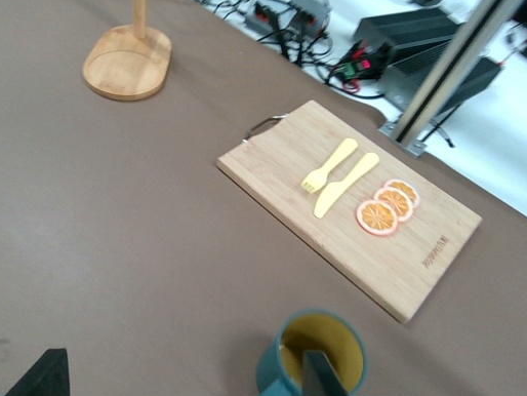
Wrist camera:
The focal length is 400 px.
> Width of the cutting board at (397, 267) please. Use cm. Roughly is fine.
Maybe 32 cm.
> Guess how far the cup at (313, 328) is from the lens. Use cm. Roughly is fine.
The camera is 39 cm from the cup at (313, 328).
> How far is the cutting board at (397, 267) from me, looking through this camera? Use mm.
Estimated at 514 mm.
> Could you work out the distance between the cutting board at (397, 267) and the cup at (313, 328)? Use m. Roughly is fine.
approx 0.19 m
